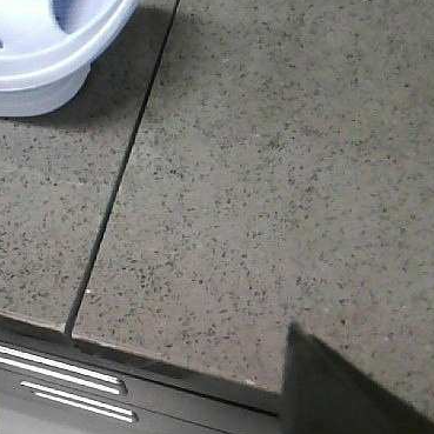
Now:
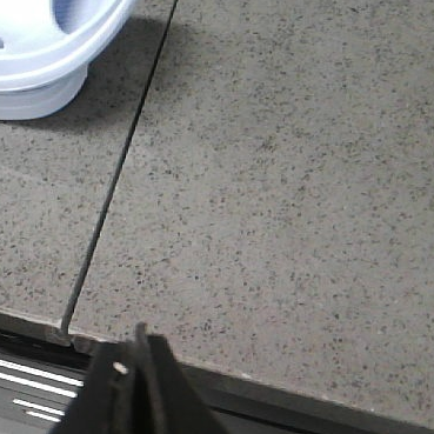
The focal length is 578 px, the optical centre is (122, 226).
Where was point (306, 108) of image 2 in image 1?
[315, 104]
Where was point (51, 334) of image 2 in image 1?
[54, 336]
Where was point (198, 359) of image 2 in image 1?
[202, 365]
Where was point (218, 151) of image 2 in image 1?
[224, 149]
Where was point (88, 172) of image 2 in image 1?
[92, 171]
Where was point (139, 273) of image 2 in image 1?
[143, 276]
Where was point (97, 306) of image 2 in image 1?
[100, 310]
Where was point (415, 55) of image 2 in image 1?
[430, 47]
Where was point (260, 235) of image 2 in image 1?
[266, 238]
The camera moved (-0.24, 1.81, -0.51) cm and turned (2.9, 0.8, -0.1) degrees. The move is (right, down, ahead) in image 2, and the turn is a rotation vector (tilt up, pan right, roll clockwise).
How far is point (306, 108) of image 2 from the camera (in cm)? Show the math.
Same point in image 1: (315, 104)
Lens distortion: small
Without the rotation = (315, 104) rotated by (-2.9, -0.8, 0.1) degrees = (305, 135)
Parallax in y = 135 - 108 = 27 px
Pixels from centre = 135 - 226 = -91 px
Depth = (focal length * move down - pixels from centre * move ahead) / parallax = (578 * 1.81 - (-91) * (-0.51)) / 27 = (1046.18 - 46.41) / 27 = 999.77 / 27 = 37.0 cm
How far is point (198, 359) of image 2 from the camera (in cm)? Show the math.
Same point in image 1: (202, 365)
Lens distortion: small
Without the rotation = (202, 365) rotated by (-2.9, -0.8, 0.1) degrees = (195, 396)
Parallax in y = 396 - 359 = 37 px
Pixels from centre = 396 - 226 = 170 px
Depth = (focal length * move down - pixels from centre * move ahead) / parallax = (578 * 1.81 - 170 * (-0.51)) / 37 = (1046.18 - (-86.7)) / 37 = 1132.88 / 37 = 30.6 cm
